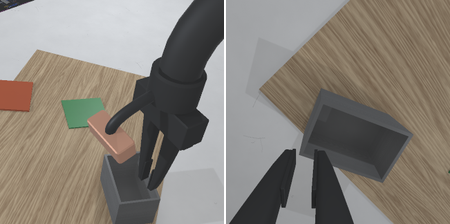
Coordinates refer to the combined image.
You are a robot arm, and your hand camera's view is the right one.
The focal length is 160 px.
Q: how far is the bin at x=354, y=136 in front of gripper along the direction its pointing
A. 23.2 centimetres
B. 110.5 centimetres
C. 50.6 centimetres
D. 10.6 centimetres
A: D
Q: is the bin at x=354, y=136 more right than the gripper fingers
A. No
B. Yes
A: B
